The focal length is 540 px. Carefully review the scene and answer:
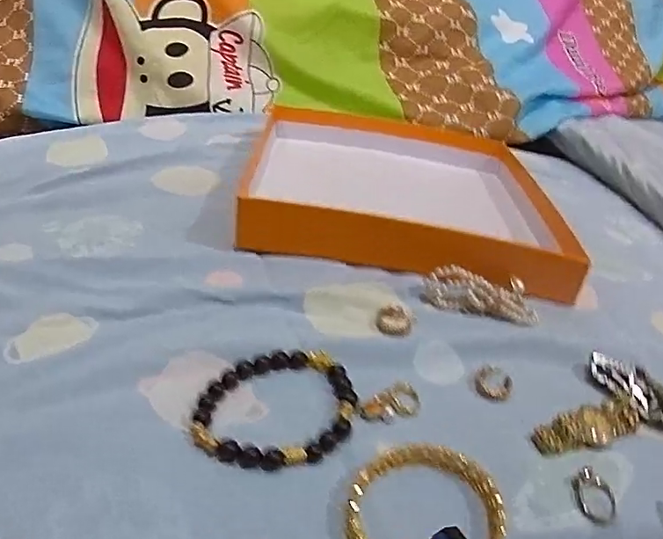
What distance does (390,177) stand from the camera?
0.425 m

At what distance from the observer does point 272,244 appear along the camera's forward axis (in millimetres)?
295

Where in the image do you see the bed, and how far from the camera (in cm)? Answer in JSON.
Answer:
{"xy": [56, 374], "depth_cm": 20.2}

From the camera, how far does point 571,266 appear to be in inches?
11.70

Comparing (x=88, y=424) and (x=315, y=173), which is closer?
(x=88, y=424)

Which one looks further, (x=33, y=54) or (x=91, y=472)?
(x=33, y=54)

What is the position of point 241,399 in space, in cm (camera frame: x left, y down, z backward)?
(3.5, 5.1, -20.8)

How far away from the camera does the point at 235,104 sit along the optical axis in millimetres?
537

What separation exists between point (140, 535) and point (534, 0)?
81.9cm

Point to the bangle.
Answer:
(425, 514)

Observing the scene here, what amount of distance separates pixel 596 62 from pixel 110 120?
0.685m

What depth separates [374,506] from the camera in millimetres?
174

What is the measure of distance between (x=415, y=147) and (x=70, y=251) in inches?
12.00

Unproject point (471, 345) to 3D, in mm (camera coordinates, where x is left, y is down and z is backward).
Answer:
(-69, 34, -257)

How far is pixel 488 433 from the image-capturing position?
0.211 meters

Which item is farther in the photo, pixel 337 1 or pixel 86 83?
pixel 337 1

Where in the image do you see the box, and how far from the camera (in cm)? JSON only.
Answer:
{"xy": [399, 198], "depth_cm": 39.2}

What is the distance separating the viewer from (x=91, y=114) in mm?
509

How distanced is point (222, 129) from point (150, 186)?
13.3 cm

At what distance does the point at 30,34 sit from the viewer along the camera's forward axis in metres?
0.496
